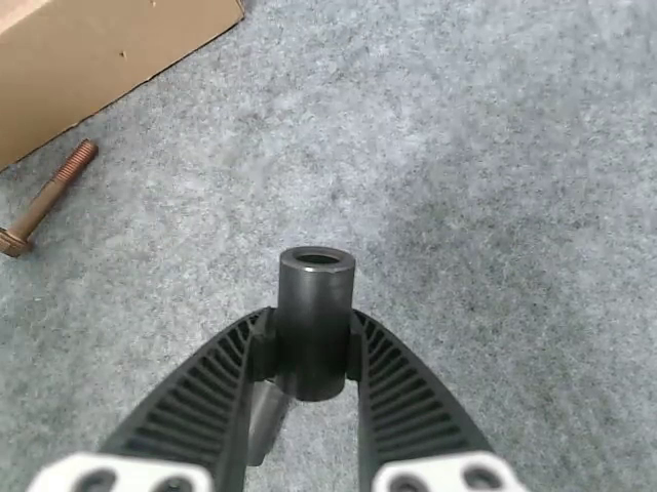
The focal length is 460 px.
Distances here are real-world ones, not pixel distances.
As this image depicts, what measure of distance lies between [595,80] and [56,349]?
29.2 centimetres

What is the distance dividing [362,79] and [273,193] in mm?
76

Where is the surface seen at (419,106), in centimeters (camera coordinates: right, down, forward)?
(4.0, -7.0, 23.0)

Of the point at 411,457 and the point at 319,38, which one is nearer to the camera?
the point at 411,457

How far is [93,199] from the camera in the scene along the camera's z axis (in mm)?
256

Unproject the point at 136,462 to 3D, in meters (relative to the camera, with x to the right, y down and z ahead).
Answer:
(-0.033, 0.035, 0.075)

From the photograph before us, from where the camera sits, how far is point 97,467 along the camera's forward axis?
0.238 ft

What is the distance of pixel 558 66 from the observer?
221mm

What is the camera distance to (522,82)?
222 mm

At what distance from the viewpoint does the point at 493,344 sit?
0.634ft

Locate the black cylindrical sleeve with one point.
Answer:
(316, 309)

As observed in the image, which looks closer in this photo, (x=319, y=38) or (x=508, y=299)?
(x=508, y=299)

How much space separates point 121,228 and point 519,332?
0.667 feet

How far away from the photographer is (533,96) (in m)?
0.219

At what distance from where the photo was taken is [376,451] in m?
0.083

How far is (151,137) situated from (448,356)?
0.196m

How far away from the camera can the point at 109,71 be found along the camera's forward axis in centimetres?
25.4

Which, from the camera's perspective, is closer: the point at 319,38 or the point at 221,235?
the point at 221,235
